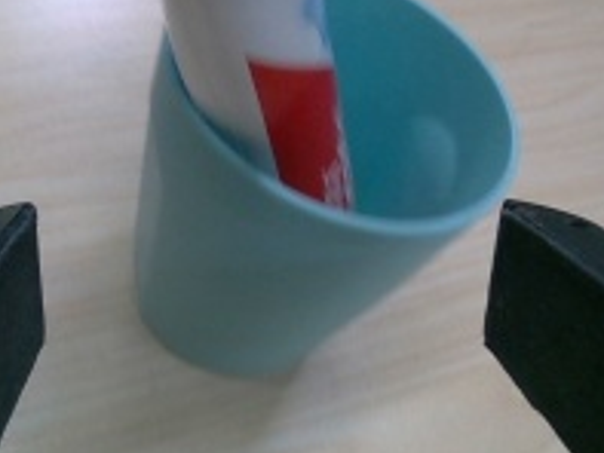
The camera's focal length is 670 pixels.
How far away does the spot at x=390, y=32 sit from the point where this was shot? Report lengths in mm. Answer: 186 mm
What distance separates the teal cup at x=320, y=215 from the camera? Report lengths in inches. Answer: 5.0 in
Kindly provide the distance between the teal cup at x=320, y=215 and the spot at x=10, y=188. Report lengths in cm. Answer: 13.7 cm
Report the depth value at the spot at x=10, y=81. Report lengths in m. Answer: 0.241 m
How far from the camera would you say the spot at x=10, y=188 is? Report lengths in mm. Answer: 217 mm
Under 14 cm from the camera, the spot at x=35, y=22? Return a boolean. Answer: false
